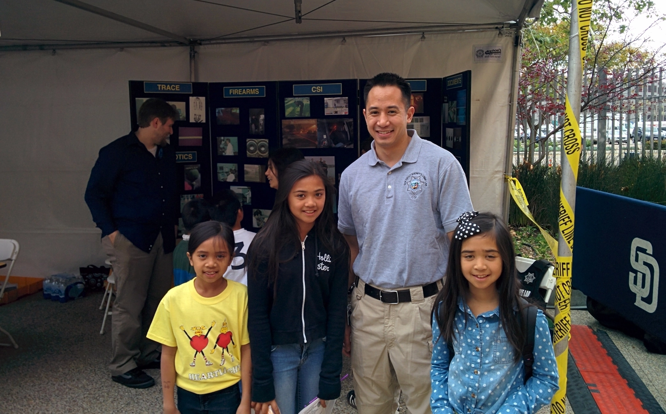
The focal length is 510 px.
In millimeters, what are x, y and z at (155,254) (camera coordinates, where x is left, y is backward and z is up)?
(1364, -3922, -361)

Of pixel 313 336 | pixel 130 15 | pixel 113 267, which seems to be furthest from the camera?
pixel 130 15

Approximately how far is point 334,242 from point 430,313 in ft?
1.69

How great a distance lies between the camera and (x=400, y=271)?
2197 millimetres

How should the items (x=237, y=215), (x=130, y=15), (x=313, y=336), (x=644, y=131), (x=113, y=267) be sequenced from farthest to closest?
(x=644, y=131) → (x=130, y=15) → (x=113, y=267) → (x=237, y=215) → (x=313, y=336)

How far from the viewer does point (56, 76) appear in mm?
5684

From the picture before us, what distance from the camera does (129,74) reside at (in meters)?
5.52

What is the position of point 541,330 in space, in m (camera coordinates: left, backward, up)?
(-0.74, -1.81, -0.44)

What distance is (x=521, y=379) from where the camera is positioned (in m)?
1.88

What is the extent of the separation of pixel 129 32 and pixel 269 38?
137cm

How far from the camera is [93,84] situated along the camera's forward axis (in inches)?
222

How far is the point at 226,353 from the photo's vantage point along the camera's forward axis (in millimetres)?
2246

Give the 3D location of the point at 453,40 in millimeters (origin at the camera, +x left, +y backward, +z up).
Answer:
(-1144, -4863, 1586)

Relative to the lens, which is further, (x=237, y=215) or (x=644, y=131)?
(x=644, y=131)

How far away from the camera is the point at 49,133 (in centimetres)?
578

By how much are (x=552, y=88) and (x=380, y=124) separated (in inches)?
328

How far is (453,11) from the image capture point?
4.33m

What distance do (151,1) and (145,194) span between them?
162 centimetres

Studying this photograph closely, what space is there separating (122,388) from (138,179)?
5.02ft

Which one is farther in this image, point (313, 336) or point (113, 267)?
point (113, 267)

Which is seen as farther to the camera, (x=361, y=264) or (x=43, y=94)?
(x=43, y=94)

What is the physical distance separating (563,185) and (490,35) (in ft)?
9.80

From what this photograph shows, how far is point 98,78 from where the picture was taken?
5.62m
